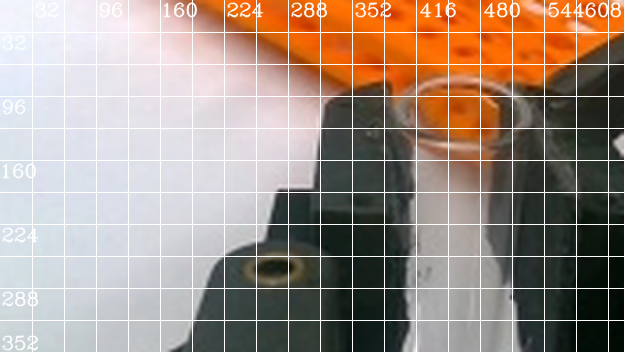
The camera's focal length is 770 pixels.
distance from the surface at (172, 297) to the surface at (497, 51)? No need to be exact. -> About 0.17 m.
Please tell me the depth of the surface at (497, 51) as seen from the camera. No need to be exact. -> About 0.34 m.
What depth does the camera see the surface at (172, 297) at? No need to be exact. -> About 0.28 m.
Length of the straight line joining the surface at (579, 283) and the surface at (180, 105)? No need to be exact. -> About 0.30 m.
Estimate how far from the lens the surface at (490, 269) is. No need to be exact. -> About 0.09 m.
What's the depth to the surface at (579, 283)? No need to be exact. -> About 0.08 m.
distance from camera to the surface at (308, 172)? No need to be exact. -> About 0.34 m.
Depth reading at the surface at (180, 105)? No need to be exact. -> About 0.36 m.
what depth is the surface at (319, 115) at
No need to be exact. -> About 0.37 m.
